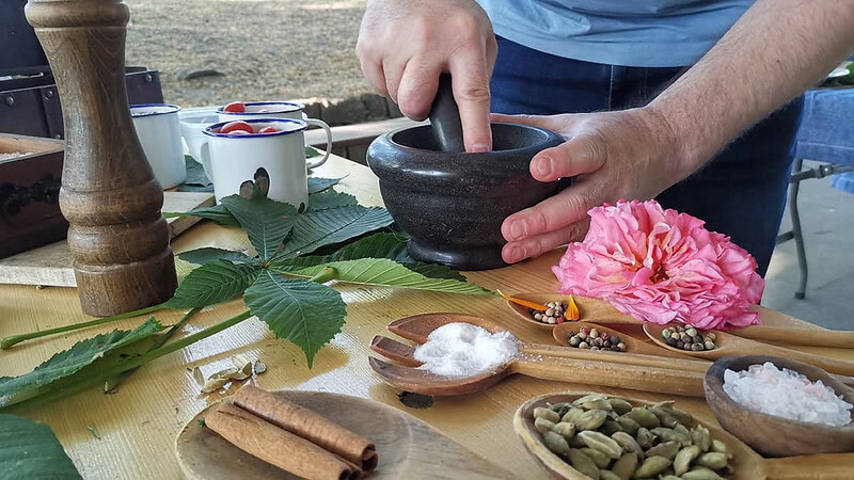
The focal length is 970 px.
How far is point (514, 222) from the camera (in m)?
0.704
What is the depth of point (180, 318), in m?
0.662
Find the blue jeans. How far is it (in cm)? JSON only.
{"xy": [706, 191], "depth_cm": 98.3}
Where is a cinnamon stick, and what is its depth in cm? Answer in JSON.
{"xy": [309, 426], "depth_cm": 50.7}
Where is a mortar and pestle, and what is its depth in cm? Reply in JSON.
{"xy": [457, 185], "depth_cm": 68.4}
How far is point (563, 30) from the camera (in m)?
0.966
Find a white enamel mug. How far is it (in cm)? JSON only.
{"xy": [279, 113], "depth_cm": 97.5}
